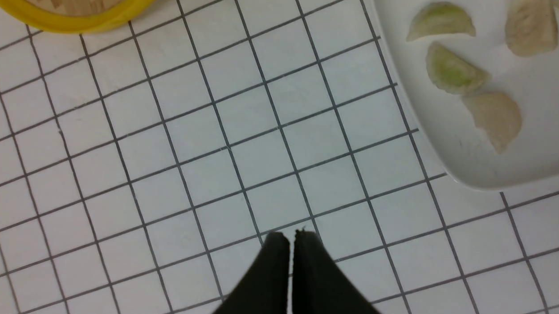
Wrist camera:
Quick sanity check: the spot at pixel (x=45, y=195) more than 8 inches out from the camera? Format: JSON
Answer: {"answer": true}
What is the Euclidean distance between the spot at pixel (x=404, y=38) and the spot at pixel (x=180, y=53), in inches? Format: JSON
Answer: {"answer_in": 7.3}
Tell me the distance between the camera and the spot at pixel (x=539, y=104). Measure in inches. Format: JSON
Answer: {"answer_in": 11.6}
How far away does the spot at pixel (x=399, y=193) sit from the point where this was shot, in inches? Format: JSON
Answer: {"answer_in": 12.4}
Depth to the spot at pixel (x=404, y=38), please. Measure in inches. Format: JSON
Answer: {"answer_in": 12.2}
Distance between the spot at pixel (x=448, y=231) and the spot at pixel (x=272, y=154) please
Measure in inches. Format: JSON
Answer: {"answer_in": 5.9}
